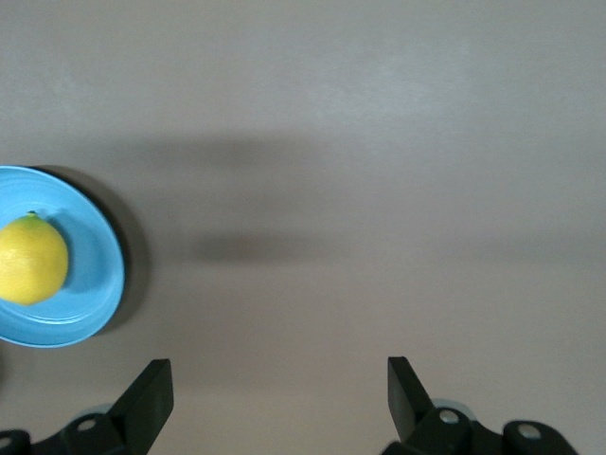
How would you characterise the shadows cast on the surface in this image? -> Soft and diffuse.
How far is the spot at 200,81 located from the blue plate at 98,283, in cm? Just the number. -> 24.1
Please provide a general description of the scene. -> A yellow lemon rests in a round blue dish at the left edge of the view, where the dish is partly cut off. The surrounding surface is plain, greyish and otherwise largely empty. Two black gripper fingers extend into the image from the bottom.
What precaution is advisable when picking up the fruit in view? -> Grasp it gently around its sides so that it is neither bruised nor allowed to roll away.
